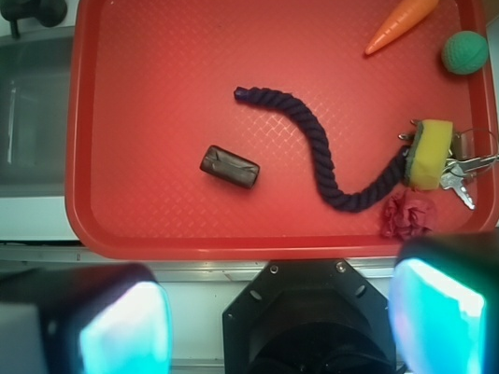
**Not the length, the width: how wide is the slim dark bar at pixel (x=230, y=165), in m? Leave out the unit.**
0.023

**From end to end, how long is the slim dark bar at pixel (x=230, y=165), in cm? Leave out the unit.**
5.1

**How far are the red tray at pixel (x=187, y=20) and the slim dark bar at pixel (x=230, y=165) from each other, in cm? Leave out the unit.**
16.3

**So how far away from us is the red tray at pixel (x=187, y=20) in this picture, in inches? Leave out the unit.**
12.2

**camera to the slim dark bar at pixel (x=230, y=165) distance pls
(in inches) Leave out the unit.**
10.8

